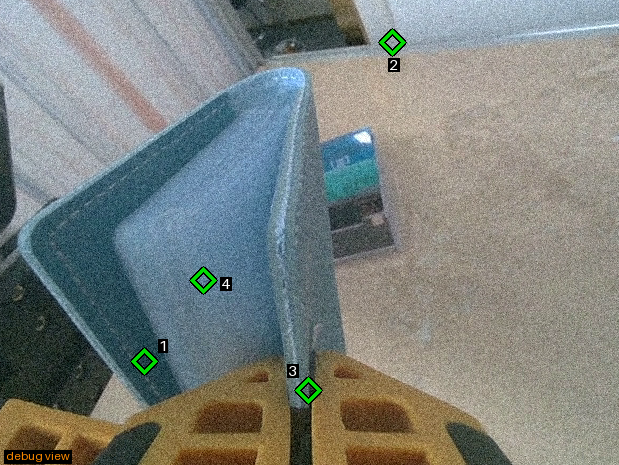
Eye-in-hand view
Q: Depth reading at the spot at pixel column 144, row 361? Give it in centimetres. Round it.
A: 9
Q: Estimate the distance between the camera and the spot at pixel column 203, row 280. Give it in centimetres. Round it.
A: 8
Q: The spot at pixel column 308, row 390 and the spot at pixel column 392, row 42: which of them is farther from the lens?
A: spot at pixel column 392, row 42
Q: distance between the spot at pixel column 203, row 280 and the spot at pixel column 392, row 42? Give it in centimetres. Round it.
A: 79
